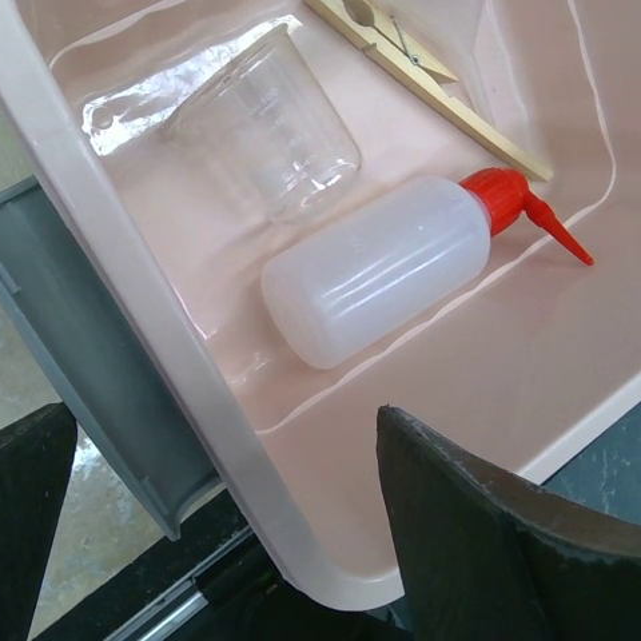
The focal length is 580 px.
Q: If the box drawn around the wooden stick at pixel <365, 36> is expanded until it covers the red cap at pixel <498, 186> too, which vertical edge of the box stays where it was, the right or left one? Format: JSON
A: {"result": "left"}
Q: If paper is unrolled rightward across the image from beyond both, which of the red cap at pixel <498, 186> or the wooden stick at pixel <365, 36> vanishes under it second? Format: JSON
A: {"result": "the red cap"}
